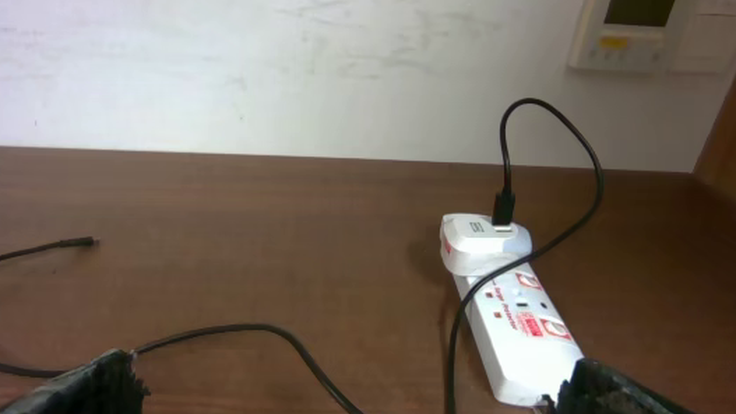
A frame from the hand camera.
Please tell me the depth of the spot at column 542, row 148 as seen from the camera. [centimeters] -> Its depth is about 64.5 centimeters.
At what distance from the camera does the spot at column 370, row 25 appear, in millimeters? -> Roughly 544 millimeters from the viewpoint.
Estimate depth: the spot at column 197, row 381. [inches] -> Close to 11.4 inches.
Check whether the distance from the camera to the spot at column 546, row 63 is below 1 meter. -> Yep.
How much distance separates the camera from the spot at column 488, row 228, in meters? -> I'd say 0.373 meters.
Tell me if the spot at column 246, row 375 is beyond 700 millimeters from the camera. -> Nope.
